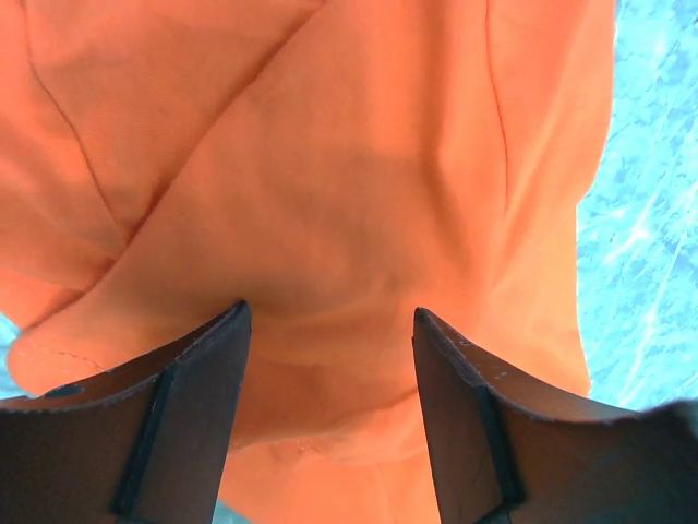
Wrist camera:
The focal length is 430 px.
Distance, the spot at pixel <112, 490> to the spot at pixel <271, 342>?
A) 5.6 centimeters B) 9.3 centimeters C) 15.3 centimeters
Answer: B
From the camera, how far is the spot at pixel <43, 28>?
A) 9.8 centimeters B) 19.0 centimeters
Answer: A
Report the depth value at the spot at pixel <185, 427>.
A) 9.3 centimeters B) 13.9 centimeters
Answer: A
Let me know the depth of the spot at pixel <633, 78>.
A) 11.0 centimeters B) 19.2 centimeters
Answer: B
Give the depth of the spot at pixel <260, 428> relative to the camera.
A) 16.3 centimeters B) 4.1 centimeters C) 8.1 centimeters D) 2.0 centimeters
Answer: A
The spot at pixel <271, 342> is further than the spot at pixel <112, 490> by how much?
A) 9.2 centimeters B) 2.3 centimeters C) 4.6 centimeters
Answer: A
